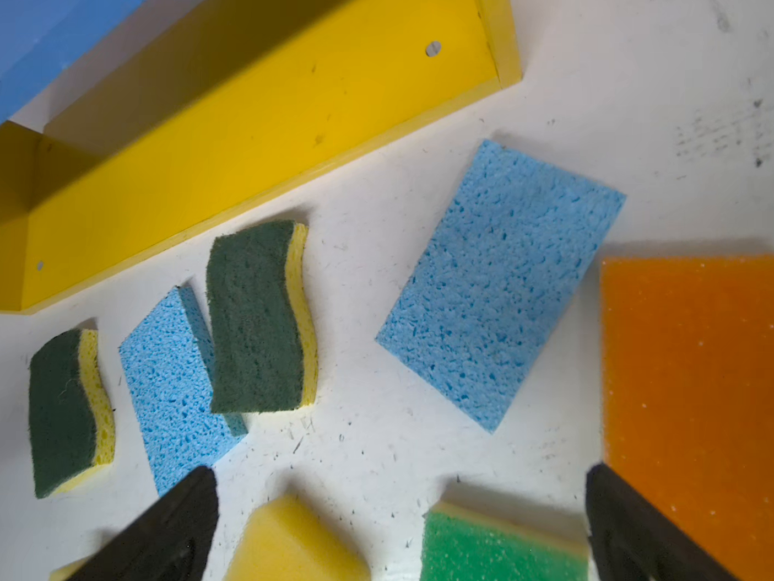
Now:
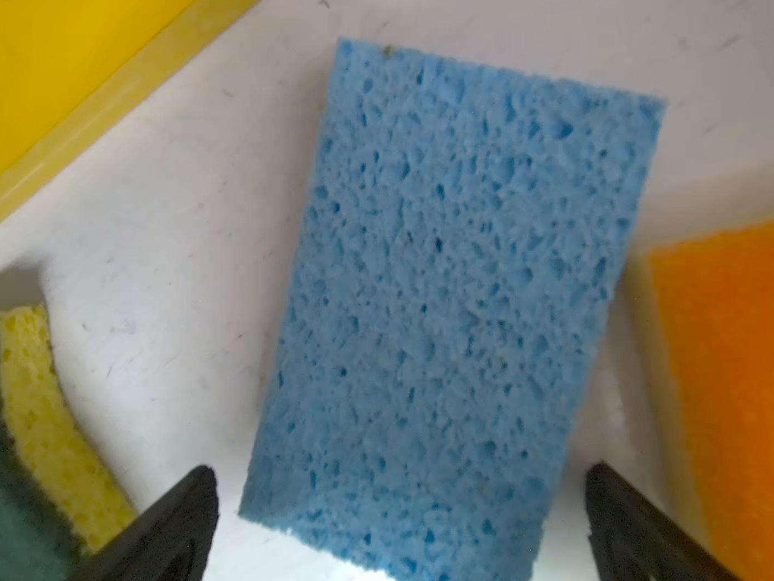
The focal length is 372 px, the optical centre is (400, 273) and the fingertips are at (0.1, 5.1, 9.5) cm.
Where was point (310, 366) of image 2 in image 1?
[429, 278]
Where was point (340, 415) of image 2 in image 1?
[435, 304]
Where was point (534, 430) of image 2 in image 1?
[527, 333]
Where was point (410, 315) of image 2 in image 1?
[482, 265]
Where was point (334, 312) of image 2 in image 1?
[447, 256]
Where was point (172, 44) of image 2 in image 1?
[408, 124]
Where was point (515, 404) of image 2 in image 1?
[521, 318]
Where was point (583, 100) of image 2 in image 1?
[587, 186]
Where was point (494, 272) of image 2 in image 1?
[527, 254]
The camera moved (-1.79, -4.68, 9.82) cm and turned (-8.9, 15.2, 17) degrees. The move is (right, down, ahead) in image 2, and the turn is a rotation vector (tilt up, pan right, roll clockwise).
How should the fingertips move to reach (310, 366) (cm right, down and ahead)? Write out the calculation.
Match in image 1: (429, 278)
Lens distortion: small
Without the rotation = (429, 278) rotated by (8.9, -15.2, -17) degrees = (322, 226)
Parallax in y = 226 - 366 = -140 px
Pixels from centre = 226 - 273 = -47 px
Depth = (focal length · move down - pixels from centre · move ahead) / parallax = (372 · (-4.68) - (-47) · 9.82) / (-140) = (-1740.96 - (-461.54)) / (-140) = -1279.42 / (-140) = 9.1 cm
Right of the camera ≈ -2.2 cm
Down from the camera ≈ 2.1 cm
From the fingertips = (right, down, depth) - fingertips = (-2.2, 2.1, 9.1) - (0.1, 5.1, 9.5) = (-2.3, -3.0, -0.4) cm
Between the fingers? no
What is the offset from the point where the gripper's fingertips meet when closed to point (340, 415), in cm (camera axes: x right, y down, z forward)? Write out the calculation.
Match in image 1: (435, 304)
Lens distortion: small
Without the rotation = (435, 304) rotated by (8.9, -15.2, -17) degrees = (336, 250)
Parallax in y = 250 - 415 = -165 px
Pixels from centre = 250 - 273 = -23 px
Depth = (focal length · move down - pixels from centre · move ahead) / parallax = (372 · (-4.68) - (-23) · 9.82) / (-165) = (-1740.96 - (-225.86)) / (-165) = -1515.1 / (-165) = 9.2 cm
Right of the camera ≈ -1.5 cm
Down from the camera ≈ 3.3 cm
From the fingertips = (right, down, depth) - fingertips = (-1.5, 3.3, 9.2) - (0.1, 5.1, 9.5) = (-1.6, -1.8, -0.3) cm
Between the fingers? maybe
